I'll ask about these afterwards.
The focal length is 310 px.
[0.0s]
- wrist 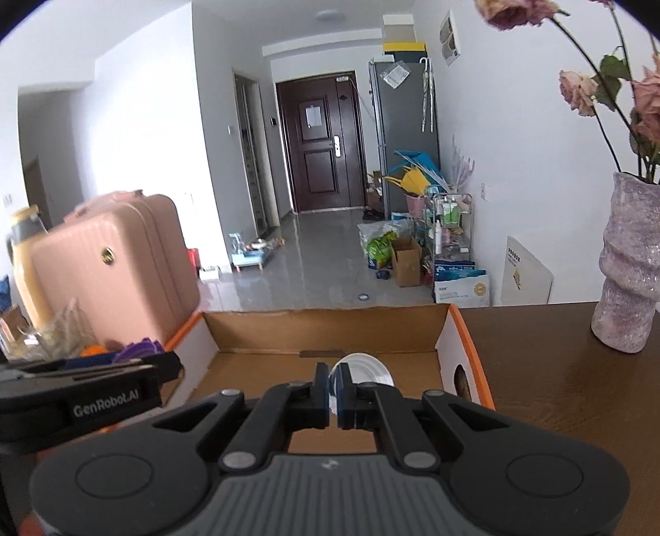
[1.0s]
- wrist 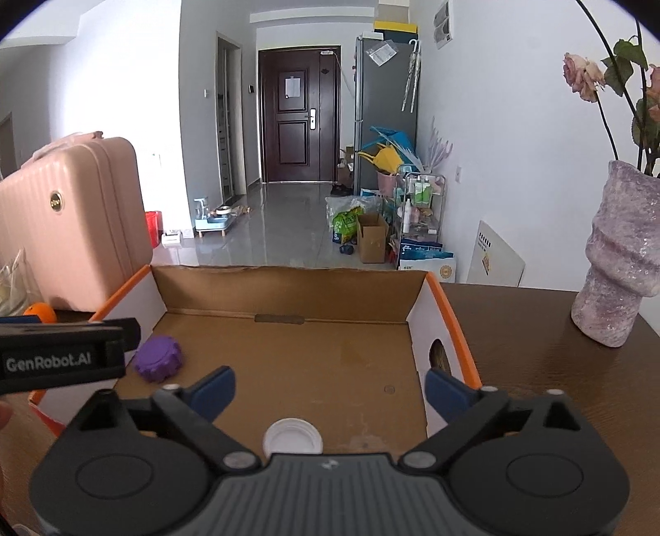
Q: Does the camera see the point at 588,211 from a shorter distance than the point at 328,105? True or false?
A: true
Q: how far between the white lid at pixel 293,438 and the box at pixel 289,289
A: 161 mm
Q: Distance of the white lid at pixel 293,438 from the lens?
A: 221 mm
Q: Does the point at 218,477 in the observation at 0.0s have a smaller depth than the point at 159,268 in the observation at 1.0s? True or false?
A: true
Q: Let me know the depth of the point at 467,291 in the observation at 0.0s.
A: 1464 mm
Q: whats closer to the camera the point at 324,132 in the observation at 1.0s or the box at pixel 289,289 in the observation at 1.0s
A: the box at pixel 289,289 in the observation at 1.0s
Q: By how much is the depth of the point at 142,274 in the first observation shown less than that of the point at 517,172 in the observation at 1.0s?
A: 523 mm
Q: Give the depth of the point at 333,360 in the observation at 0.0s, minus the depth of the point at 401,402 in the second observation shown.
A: 127 mm
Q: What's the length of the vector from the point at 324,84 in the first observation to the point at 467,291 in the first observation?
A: 3811 mm
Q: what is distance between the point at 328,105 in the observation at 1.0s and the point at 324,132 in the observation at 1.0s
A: 420 mm
